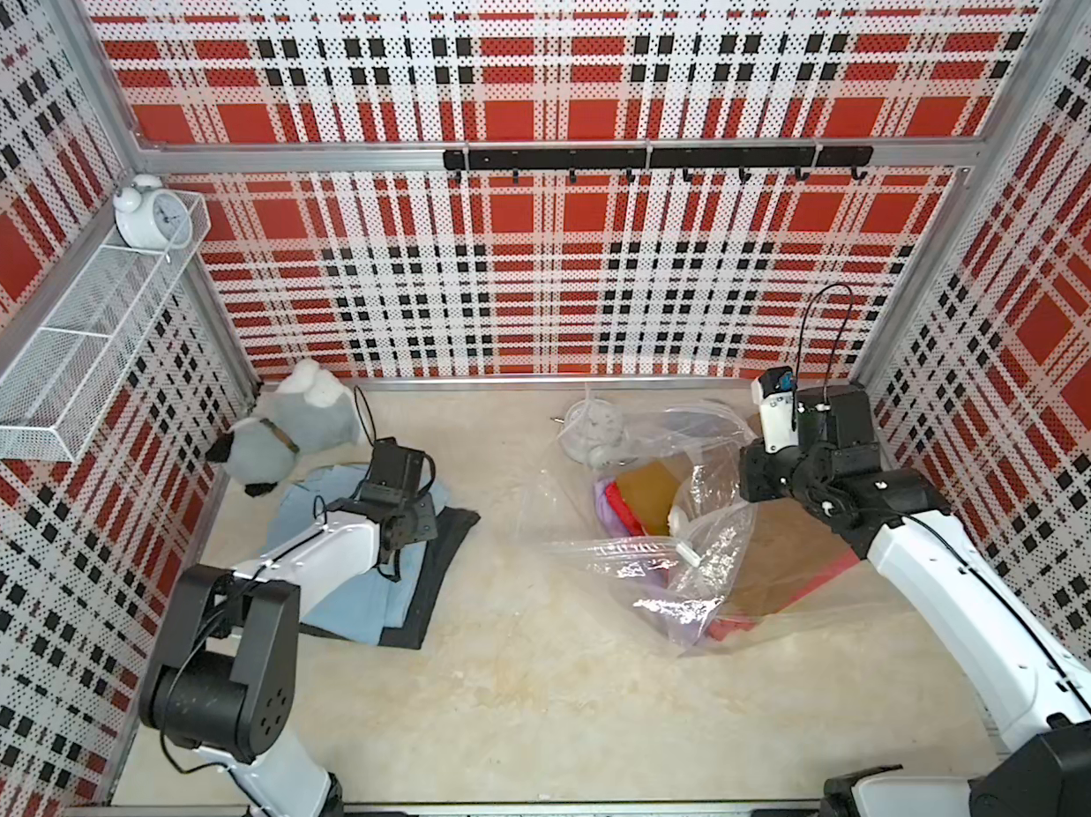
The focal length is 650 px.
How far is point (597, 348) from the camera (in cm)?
126.5
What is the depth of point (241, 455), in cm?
103.8
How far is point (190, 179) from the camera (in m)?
0.957
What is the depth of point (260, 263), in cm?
107.5
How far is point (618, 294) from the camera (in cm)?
115.6
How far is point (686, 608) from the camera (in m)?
0.787
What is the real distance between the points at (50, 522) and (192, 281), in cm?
46.0
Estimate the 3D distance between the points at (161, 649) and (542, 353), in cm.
90.9
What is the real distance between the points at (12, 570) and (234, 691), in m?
0.428
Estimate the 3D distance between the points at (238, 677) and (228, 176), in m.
0.781
